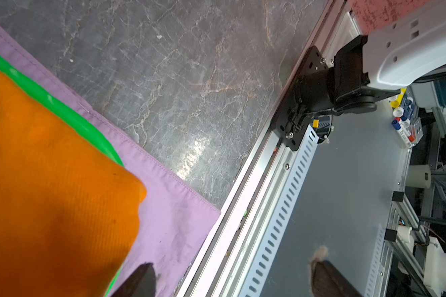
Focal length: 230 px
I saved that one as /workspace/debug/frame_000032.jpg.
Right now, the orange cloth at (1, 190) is 9.7 cm from the gripper tips.
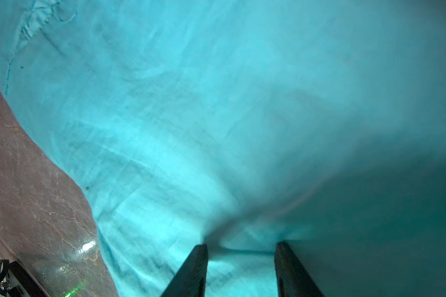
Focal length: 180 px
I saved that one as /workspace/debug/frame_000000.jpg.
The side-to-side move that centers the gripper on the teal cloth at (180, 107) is 3.2 cm to the left.
